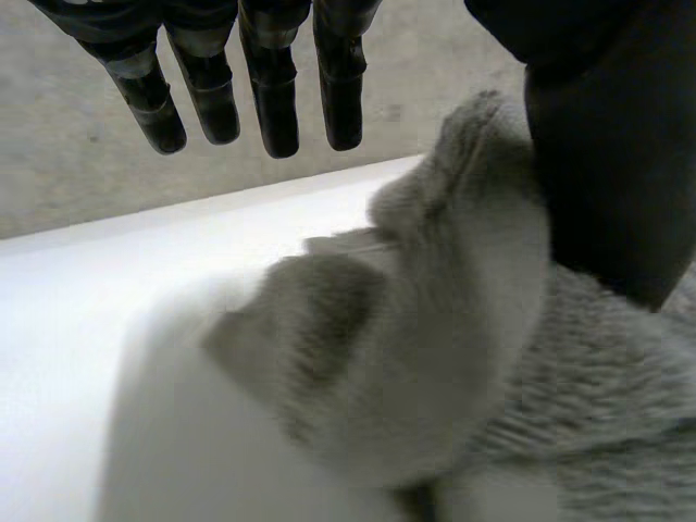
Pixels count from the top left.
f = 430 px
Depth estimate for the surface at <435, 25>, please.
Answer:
Looks like 654 millimetres.
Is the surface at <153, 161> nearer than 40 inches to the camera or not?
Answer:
yes
